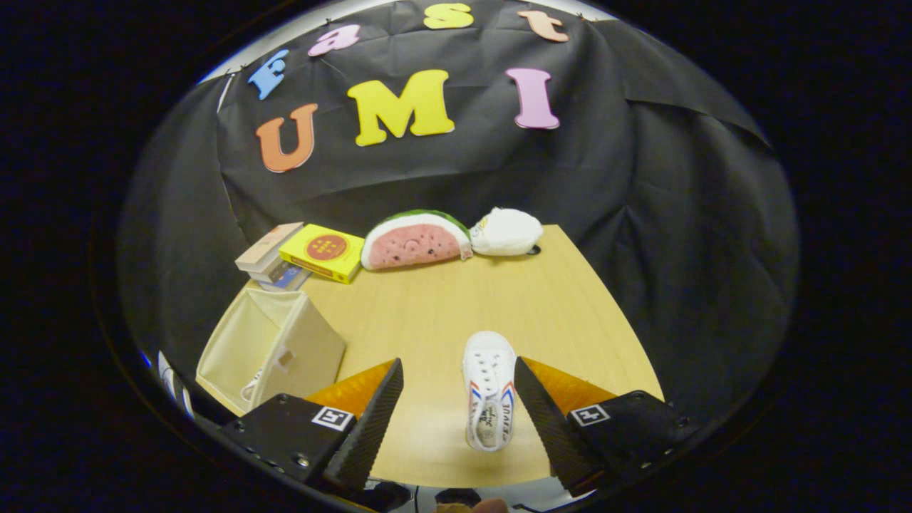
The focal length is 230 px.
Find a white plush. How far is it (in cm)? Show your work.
Location: (507, 231)
Endpoints: (469, 230), (542, 234)
Apparent span = √((542 − 469)² + (234 − 230)²) = 73 px
Physical span ≈ 19.2 cm
Distance = focal length × physical span ÷ apparent span = 230 × 19.2 ÷ 73 = 60.5 cm
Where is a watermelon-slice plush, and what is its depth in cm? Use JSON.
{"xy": [415, 241], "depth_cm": 56.4}
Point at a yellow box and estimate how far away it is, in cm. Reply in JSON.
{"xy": [324, 251], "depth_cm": 57.9}
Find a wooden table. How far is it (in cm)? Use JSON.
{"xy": [456, 306], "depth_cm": 46.3}
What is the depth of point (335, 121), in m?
0.589
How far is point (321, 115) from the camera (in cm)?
56.0
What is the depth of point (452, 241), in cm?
58.8
